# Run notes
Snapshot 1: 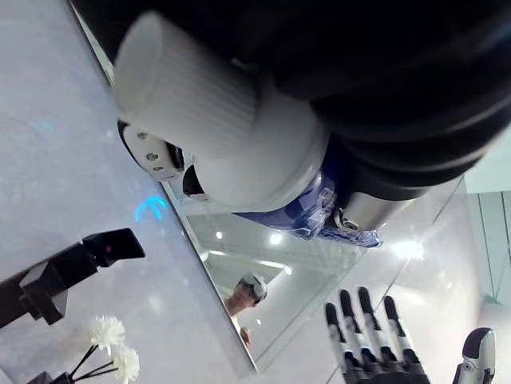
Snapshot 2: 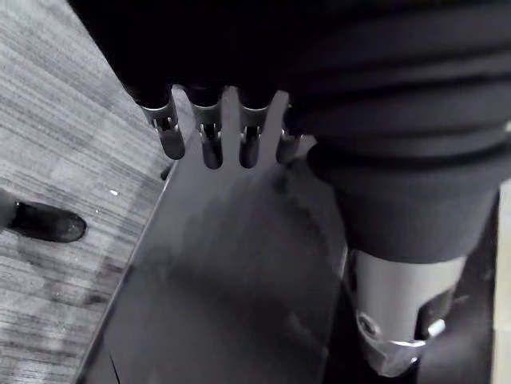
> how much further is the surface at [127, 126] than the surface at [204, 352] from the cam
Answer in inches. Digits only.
16.2
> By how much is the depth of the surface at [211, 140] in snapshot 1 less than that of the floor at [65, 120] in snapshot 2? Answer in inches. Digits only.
17.2
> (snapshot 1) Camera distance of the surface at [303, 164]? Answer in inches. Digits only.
2.9
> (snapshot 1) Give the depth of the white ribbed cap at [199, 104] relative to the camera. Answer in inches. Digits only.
2.2
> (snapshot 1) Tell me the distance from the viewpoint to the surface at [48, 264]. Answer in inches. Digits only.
9.3
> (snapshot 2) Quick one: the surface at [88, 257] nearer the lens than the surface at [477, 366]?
No
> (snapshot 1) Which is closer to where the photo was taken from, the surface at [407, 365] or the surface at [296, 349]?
surface at [407, 365]
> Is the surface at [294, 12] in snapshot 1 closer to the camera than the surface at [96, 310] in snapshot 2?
Yes
